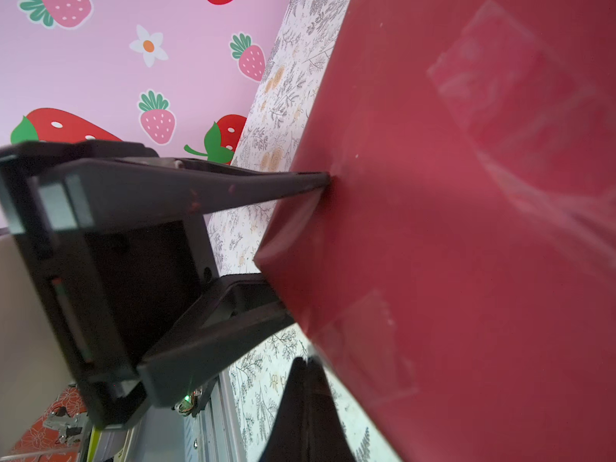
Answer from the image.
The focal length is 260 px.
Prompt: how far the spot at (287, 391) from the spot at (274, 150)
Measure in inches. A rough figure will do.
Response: 13 in

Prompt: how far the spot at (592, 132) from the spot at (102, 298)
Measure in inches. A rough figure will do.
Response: 5 in

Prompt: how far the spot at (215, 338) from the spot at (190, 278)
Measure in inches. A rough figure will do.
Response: 2 in

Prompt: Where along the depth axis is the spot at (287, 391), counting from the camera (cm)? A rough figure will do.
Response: 8 cm

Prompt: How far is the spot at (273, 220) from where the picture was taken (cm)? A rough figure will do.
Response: 13 cm

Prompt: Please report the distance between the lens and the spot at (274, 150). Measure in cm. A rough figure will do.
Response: 37 cm

